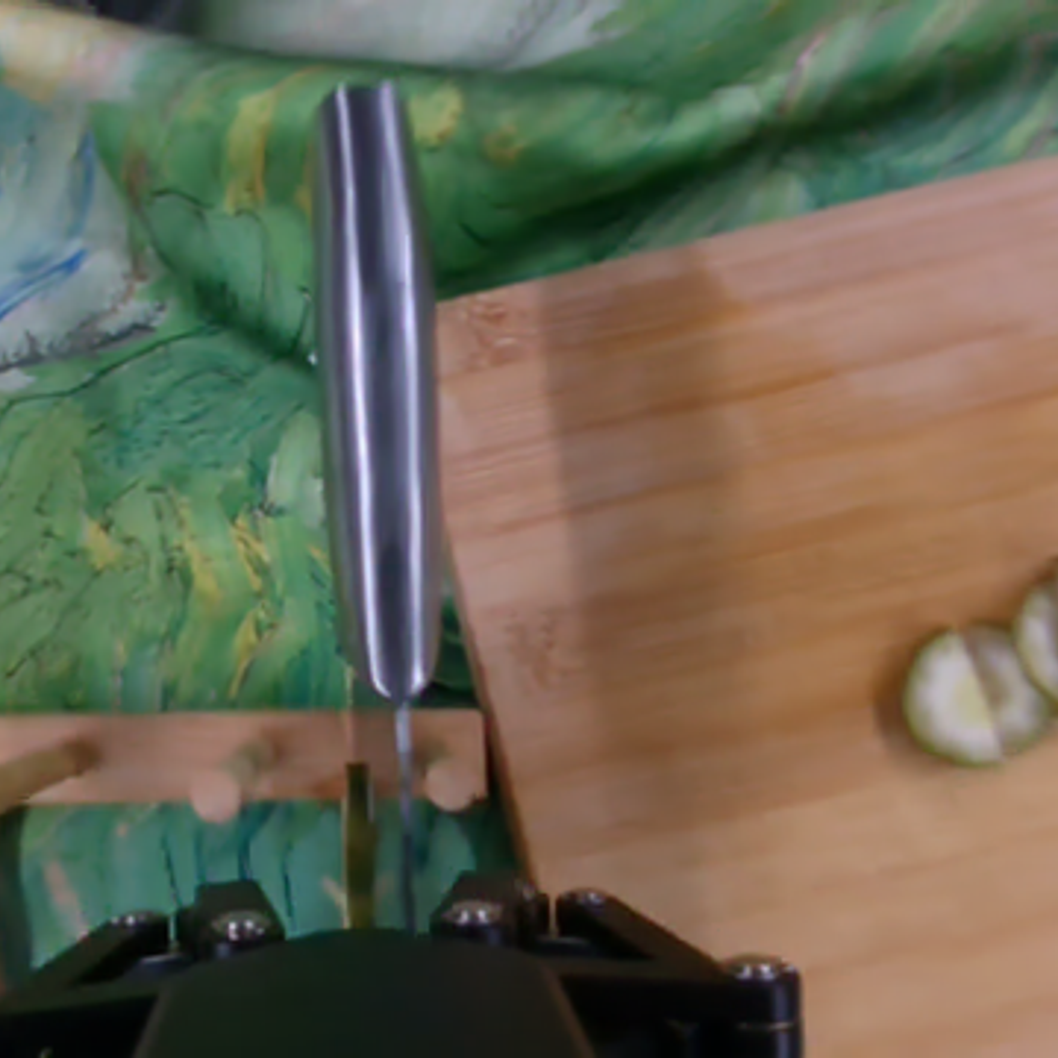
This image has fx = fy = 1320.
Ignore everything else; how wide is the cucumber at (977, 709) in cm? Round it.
3 centimeters
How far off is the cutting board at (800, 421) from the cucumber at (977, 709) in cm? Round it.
8 centimeters
